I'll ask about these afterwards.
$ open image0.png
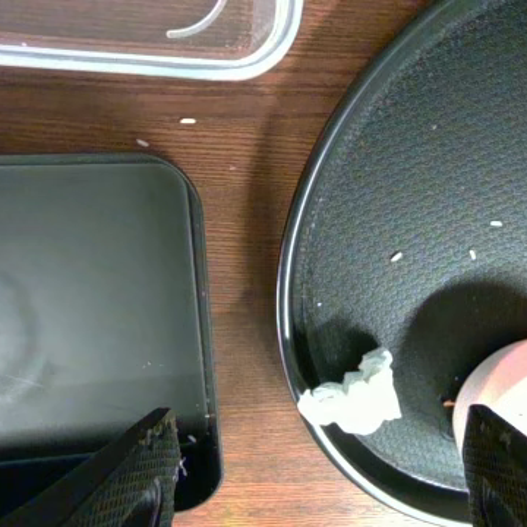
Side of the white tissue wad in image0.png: right.
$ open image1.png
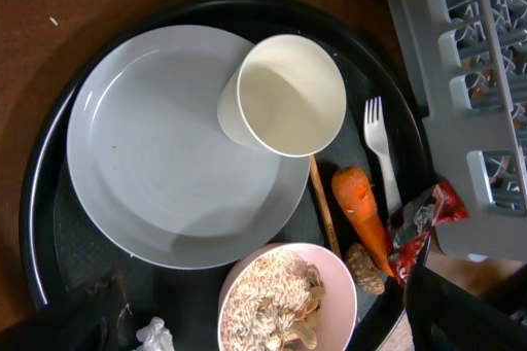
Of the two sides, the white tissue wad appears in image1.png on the left.
